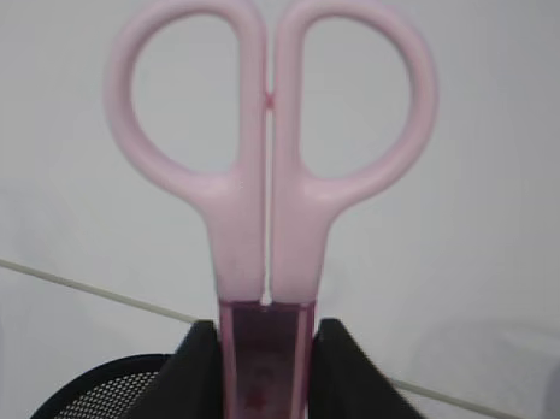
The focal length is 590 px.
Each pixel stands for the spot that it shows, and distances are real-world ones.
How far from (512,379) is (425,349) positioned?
0.045 meters

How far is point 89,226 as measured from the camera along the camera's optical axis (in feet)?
1.238

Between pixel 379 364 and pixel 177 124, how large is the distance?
0.243 meters

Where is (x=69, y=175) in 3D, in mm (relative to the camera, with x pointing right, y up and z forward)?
(-147, 24, 411)

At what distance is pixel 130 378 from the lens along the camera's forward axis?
0.201 m

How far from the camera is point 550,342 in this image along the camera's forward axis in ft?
1.076

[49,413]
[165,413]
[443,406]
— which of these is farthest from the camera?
[443,406]

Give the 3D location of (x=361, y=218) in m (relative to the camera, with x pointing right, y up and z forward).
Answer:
(0.054, -0.006, 0.392)

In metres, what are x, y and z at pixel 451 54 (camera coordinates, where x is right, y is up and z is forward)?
(0.155, 0.140, 0.542)

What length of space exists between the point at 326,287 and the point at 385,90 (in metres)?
0.217

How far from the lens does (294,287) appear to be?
110 millimetres

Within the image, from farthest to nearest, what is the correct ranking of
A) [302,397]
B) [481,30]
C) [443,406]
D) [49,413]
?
[481,30]
[443,406]
[49,413]
[302,397]

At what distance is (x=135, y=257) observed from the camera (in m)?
0.362

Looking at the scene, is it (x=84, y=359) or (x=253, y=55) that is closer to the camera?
(x=253, y=55)

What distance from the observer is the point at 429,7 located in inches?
23.85

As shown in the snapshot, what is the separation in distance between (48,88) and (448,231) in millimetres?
335

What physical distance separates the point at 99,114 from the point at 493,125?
309 mm

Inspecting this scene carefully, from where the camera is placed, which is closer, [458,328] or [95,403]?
[95,403]

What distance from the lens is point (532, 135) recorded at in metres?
0.461

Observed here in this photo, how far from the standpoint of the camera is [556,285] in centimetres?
35.6

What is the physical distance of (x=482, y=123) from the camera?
471 mm

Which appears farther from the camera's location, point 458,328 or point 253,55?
point 458,328

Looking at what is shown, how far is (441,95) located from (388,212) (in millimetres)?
152
